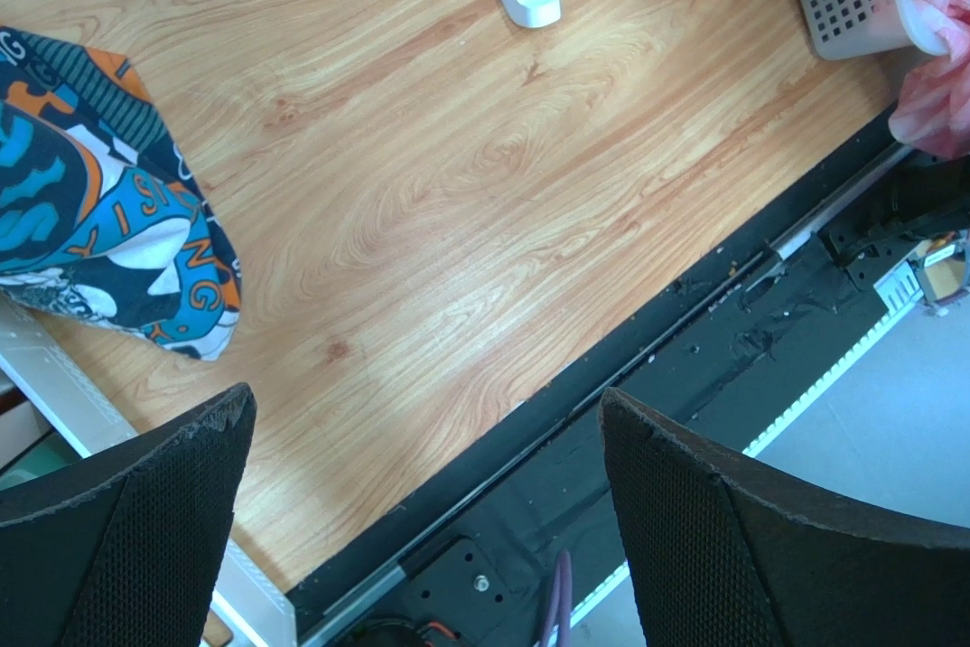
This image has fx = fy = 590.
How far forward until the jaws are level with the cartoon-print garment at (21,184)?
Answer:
8.4 centimeters
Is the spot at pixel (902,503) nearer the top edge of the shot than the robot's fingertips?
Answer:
no
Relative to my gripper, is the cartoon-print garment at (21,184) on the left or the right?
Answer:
left
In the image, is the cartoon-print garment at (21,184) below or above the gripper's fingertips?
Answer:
above
